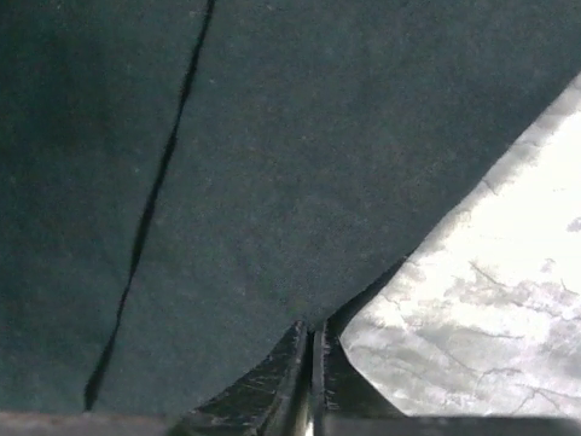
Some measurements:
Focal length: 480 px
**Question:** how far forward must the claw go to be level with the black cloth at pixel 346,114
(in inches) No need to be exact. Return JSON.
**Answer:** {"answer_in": 1}

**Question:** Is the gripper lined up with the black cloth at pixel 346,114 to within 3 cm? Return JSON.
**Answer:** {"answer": false}

